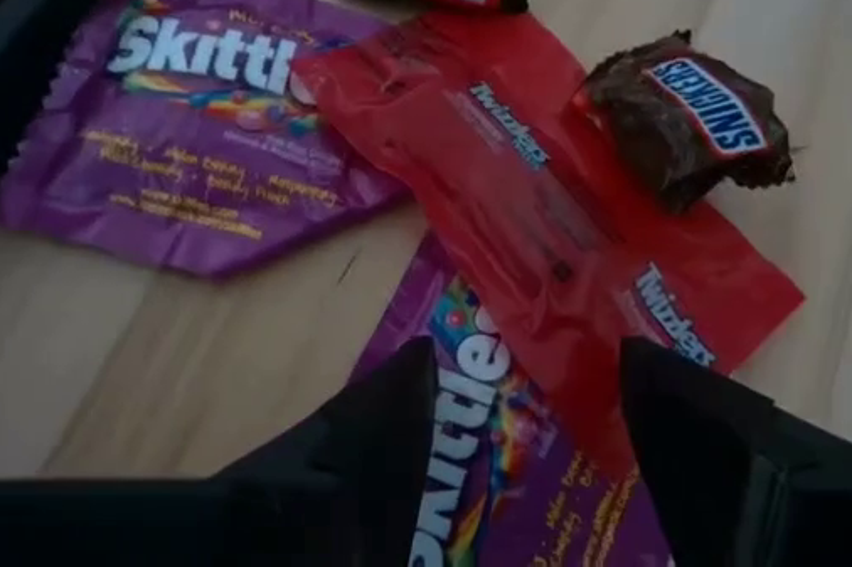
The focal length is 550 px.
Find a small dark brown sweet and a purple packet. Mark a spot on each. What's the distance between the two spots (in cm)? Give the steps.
Small dark brown sweet: pixel (689, 118), depth: about 11.6 cm
Purple packet: pixel (184, 169), depth: about 11.4 cm
Offset across the image: about 10.7 cm
Depth offset = 11.6 - 11.4 = 0.2 cm
Straight-line distance = sqrt(offset across the image^2 + depth offset^2) = sqrt(10.7^2 + 0.2^2) = 10.7 cm
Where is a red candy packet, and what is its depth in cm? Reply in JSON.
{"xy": [591, 271], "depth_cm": 11.7}
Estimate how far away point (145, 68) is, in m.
0.115
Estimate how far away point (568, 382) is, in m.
0.111
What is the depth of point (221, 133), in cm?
11.4
